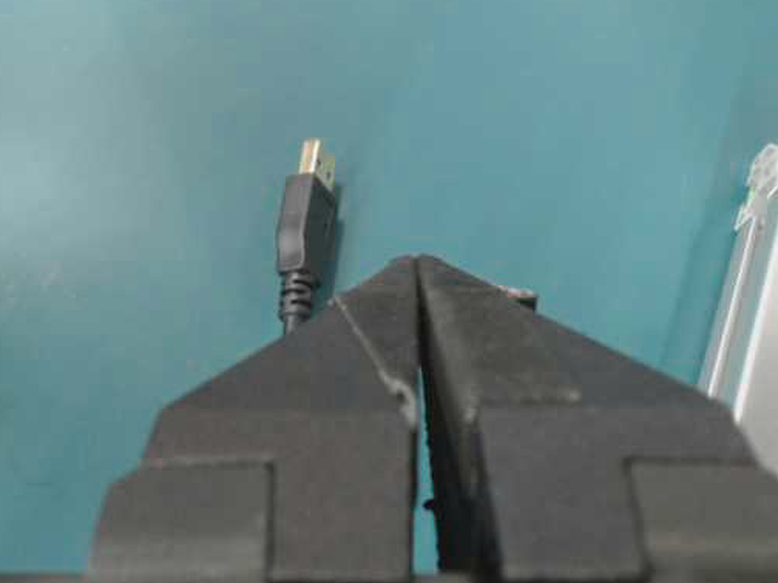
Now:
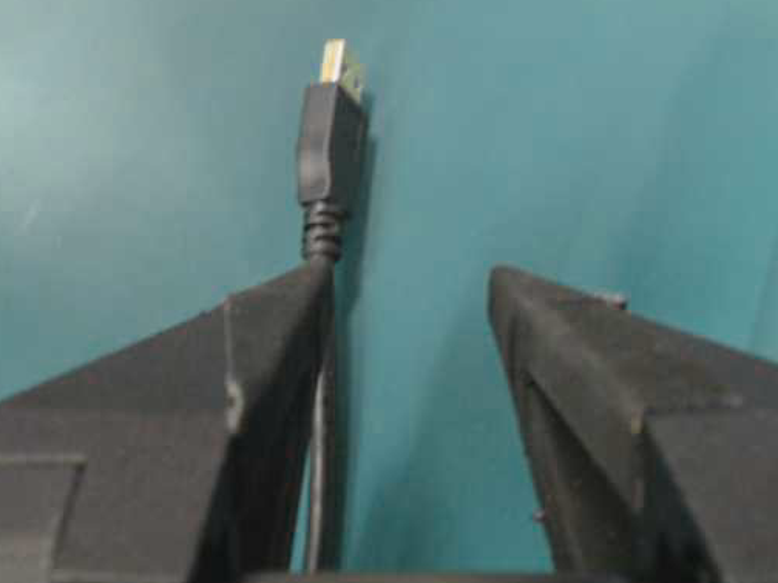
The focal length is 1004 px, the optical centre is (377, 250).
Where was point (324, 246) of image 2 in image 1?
[299, 308]
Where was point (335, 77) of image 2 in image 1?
[312, 169]
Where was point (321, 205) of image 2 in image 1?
[296, 275]
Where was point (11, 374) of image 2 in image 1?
[31, 408]
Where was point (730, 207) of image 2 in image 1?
[637, 289]
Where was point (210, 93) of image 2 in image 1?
[205, 180]
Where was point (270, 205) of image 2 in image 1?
[252, 275]
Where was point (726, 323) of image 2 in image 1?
hidden
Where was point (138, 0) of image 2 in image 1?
[146, 100]
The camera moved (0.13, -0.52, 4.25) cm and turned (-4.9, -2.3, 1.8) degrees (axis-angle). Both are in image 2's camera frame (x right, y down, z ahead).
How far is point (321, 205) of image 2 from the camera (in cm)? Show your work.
In image 1: (296, 275)
Lens distortion: small
Without the rotation = (296, 275) rotated by (4.9, 2.3, -1.8) degrees = (336, 191)
Parallax in x = 336 - 321 = 15 px
Pixels from centre = 336 - 377 = -41 px
Depth = (focal length · move right - pixels from centre · move ahead) / parallax = (1004 · 0.13 - (-41) · 4.25) / 15 = (130.52 - (-174.25)) / 15 = 304.77 / 15 = 20.3 cm
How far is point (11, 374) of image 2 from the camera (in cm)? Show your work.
In image 1: (31, 408)
Lens distortion: small
Without the rotation = (31, 408) rotated by (4.9, 2.3, -1.8) degrees = (82, 329)
Parallax in x = 82 - 11 = 71 px
Pixels from centre = 82 - 377 = -295 px
Depth = (focal length · move right - pixels from centre · move ahead) / parallax = (1004 · 0.13 - (-295) · 4.25) / 71 = (130.52 - (-1253.75)) / 71 = 1384.27 / 71 = 19.5 cm
